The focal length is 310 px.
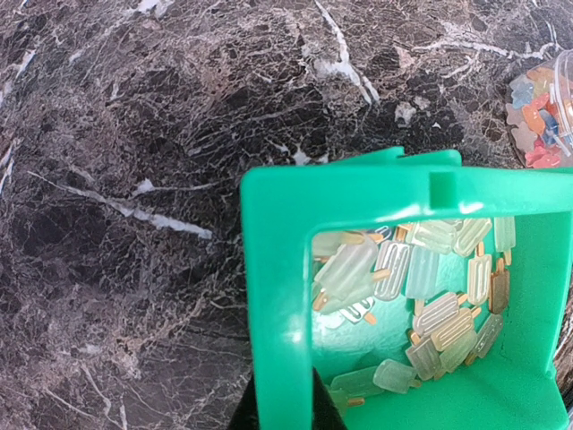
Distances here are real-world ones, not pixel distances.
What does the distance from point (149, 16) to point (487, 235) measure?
0.727 feet

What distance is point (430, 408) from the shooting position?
11.8 centimetres

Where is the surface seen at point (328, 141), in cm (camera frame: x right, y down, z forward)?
(2.5, -3.8, 15.2)

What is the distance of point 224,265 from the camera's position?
149mm

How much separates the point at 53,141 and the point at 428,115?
0.215 m

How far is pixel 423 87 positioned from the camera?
6.19 inches

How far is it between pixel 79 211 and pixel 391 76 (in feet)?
0.615

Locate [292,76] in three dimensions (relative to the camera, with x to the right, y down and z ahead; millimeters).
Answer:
(7, -72, 149)

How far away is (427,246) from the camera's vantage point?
0.428ft

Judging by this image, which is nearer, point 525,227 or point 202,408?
point 525,227

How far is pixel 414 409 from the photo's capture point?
0.120 m

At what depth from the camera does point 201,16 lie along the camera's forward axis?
0.142m

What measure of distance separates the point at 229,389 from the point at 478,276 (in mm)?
150

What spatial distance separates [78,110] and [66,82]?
2.1cm

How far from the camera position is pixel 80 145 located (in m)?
0.138

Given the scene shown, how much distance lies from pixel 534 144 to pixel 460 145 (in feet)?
0.198

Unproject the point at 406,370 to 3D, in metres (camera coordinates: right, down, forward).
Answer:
(0.065, 0.079, 0.135)

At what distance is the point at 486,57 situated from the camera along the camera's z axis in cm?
16.2

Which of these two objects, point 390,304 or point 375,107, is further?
point 375,107

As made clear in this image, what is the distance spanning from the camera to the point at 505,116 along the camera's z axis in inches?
6.50
